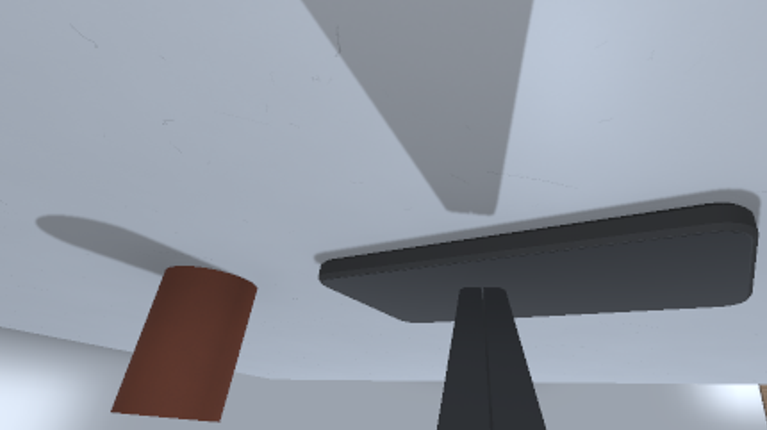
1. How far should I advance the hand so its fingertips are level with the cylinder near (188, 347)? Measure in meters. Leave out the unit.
0.010
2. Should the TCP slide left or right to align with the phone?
right
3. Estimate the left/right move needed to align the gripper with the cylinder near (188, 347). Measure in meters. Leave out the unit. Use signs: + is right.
-0.117
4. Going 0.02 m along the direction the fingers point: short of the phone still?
no
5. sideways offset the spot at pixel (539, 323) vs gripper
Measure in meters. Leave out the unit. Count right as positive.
+0.039
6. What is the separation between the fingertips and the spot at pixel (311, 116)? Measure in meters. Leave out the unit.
0.072
